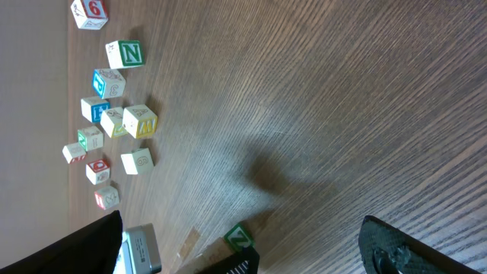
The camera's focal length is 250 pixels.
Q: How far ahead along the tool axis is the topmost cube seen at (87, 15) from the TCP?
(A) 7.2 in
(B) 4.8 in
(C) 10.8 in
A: (C)
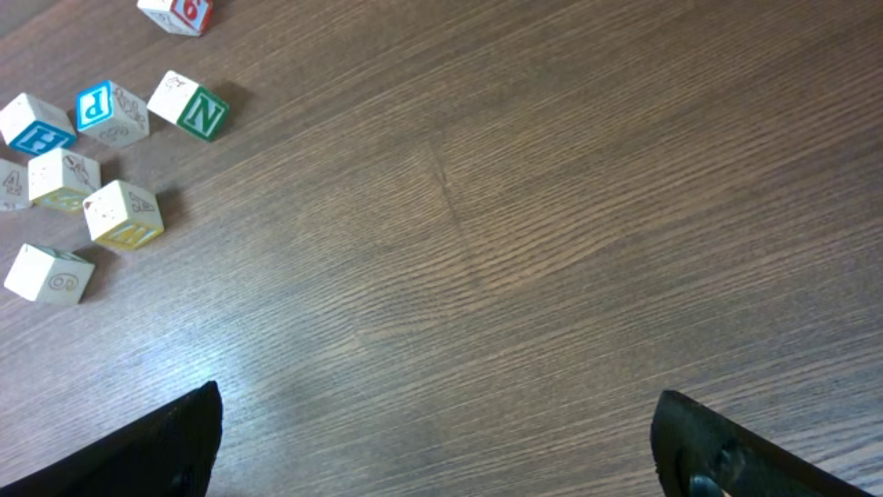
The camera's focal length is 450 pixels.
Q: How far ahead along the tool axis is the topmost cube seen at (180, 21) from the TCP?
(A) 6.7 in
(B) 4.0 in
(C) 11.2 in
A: (C)
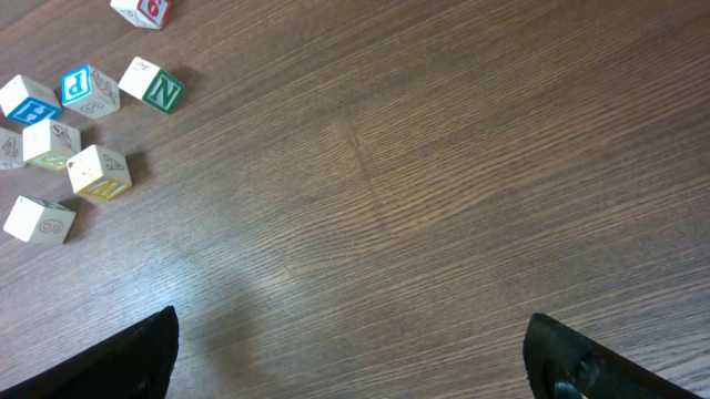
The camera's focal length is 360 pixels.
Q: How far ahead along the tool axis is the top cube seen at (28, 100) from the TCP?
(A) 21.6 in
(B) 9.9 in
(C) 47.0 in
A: (B)
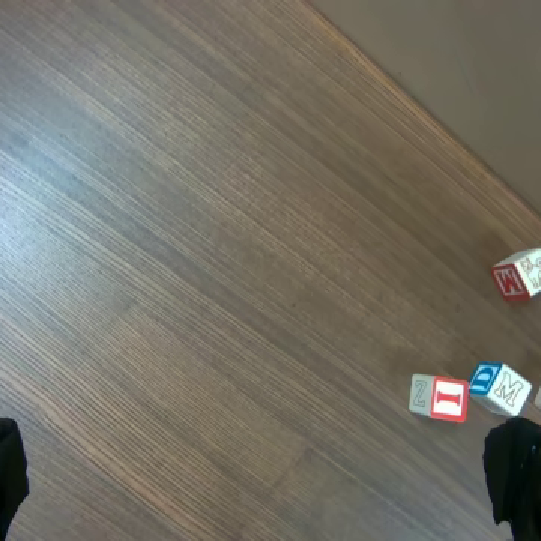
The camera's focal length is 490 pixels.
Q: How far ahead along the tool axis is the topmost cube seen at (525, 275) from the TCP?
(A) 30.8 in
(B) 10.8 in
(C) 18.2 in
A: (B)
